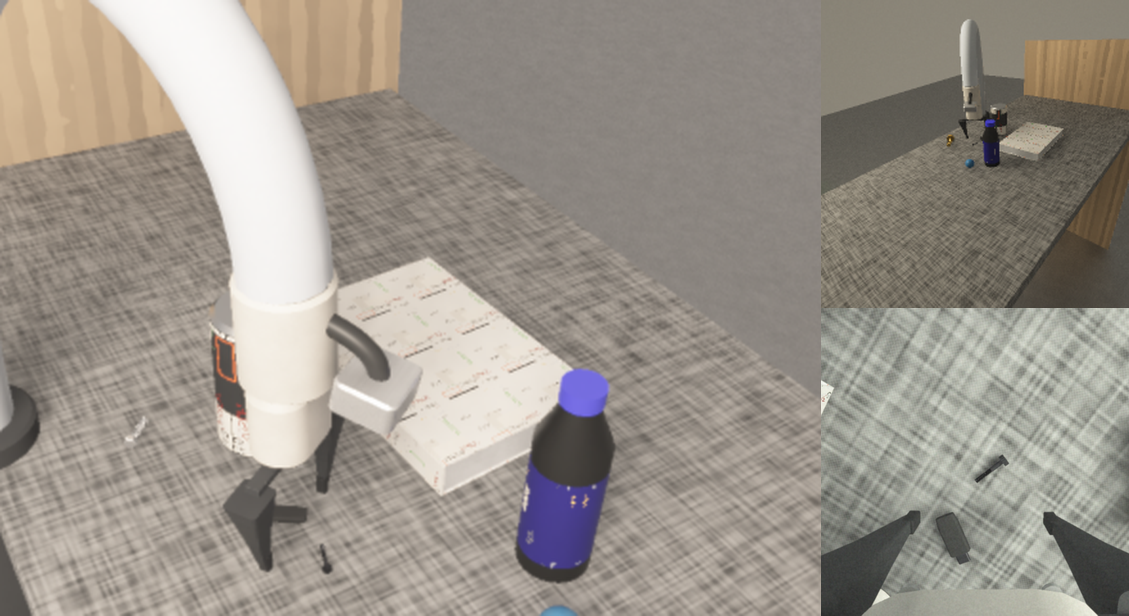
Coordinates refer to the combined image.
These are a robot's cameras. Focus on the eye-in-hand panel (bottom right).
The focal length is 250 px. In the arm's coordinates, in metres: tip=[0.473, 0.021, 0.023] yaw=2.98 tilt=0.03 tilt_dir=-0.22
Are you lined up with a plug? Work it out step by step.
Plug: pixel (954, 537)
Going straight down, the gripper lands at: (983, 507)
Error right in the picture: about -0.018 m
Error up in the picture: about -0.018 m
Picture right, in the arm's axes = (cos(yaw), sin(yaw)) = (cos(2.98), sin(2.98)) = (-0.987, 0.161)
Picture up, in the arm's axes = (-sin(yaw), cos(yaw)) = (-0.161, -0.987)
Move = error right * picture right + error up * picture up = -0.018 * (-0.987, 0.161) + (-0.018) * (-0.161, -0.987) = (0.021, 0.015) m
Target = tip + move = (0.473, 0.021) + (0.021, 0.015) = (0.494, 0.036) m
Length of the move = sqrt(0.021^2 + 0.015^2) = 0.026 m
Lined up (within 0.02 m)? 0.026 >= 0.02, so no
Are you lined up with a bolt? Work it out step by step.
Bolt: pixel (993, 468)
Going straight down, the gripper lands at: (983, 507)
Error right in the picture: about 0.006 m
Error up in the picture: about 0.027 m
Picture right, in the arm's axes = (cos(yaw), sin(yaw)) = (cos(2.98), sin(2.98)) = (-0.987, 0.161)
Picture up, in the arm's axes = (-sin(yaw), cos(yaw)) = (-0.161, -0.987)
Move = error right * picture right + error up * picture up = 0.006 * (-0.987, 0.161) + 0.027 * (-0.161, -0.987) = (-0.010, -0.026) m
Target = tip + move = (0.473, 0.021) + (-0.010, -0.026) = (0.463, -0.005) m
Length of the move = sqrt((-0.010)^2 + (-0.026)^2) = 0.028 m
Lined up (within 0.02 m)? 0.028 >= 0.02, so no
